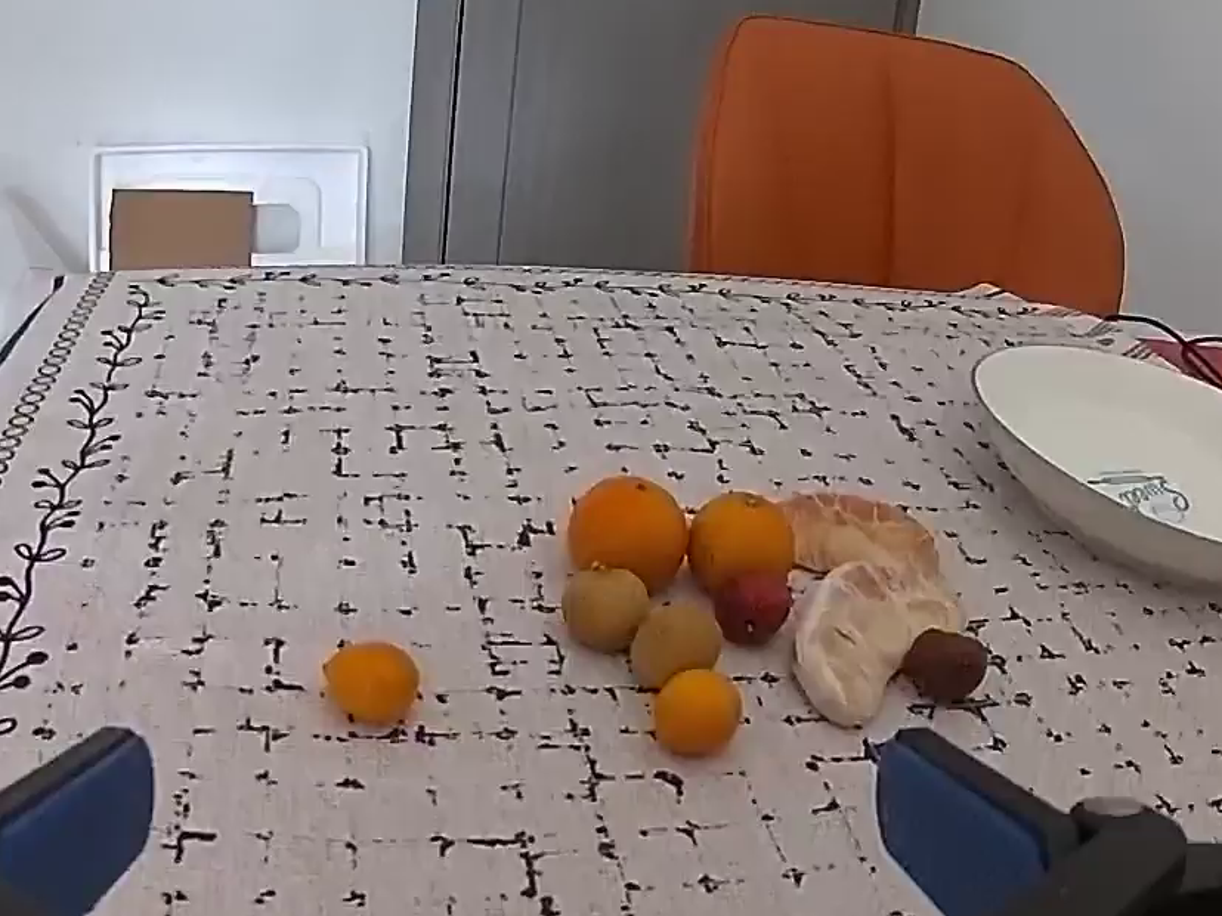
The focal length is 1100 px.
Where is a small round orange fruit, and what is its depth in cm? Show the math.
Position in the image: (625, 520)
Opposite edges: (571, 510), (687, 548)
Size in pixels = sqrt((687 - 571)**2 + (548 - 510)**2) = 122 px
Actual size ~ 4.1 cm
Distance = focal length * actual size / size in pixels = 1100 * 4.1 / 122 = 37.0 cm
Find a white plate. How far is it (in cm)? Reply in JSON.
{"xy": [1160, 467], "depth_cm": 49.8}
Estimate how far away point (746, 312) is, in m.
0.639
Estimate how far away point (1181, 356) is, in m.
0.686
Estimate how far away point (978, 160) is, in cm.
97.6
